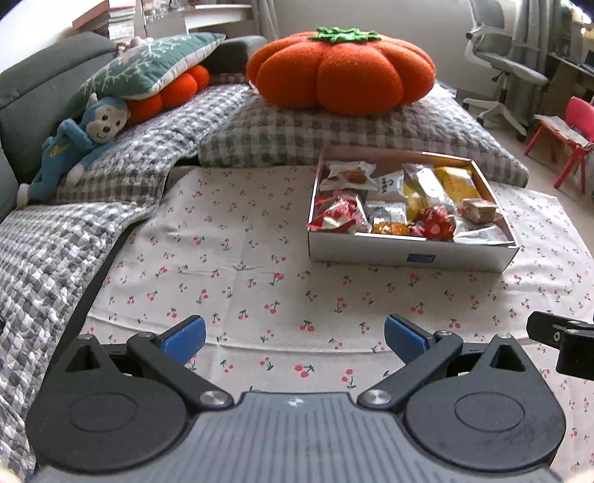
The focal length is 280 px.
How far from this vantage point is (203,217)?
0.394m

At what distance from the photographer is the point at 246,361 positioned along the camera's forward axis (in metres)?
0.245

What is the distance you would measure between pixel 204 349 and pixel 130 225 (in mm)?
253

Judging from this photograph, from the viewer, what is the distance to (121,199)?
0.406 meters

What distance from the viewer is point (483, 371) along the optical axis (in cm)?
6.1

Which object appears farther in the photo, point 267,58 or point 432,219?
point 267,58

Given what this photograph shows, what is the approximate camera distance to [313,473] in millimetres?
38

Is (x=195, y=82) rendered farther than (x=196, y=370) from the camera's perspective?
Yes

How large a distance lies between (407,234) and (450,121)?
31.5cm

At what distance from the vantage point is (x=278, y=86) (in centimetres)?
40.0

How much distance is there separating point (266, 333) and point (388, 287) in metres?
0.137

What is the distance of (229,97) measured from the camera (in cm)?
64.0

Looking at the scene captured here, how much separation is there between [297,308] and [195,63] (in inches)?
27.35

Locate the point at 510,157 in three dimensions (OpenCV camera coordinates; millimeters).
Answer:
(419, -184, 389)

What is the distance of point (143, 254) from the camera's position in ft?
1.141

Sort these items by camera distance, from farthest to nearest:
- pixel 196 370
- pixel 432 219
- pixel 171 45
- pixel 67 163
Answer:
pixel 171 45 → pixel 67 163 → pixel 432 219 → pixel 196 370

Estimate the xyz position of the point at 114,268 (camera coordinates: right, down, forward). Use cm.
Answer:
(-25.4, 2.2, 33.0)

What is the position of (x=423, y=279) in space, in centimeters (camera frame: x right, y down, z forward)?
(14.4, 3.0, 28.3)

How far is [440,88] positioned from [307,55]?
17.95 inches

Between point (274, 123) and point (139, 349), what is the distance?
0.440 meters

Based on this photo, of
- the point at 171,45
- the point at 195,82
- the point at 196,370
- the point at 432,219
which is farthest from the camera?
the point at 195,82

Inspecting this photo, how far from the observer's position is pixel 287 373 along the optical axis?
23.5 cm

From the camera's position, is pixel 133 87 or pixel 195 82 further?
pixel 195 82
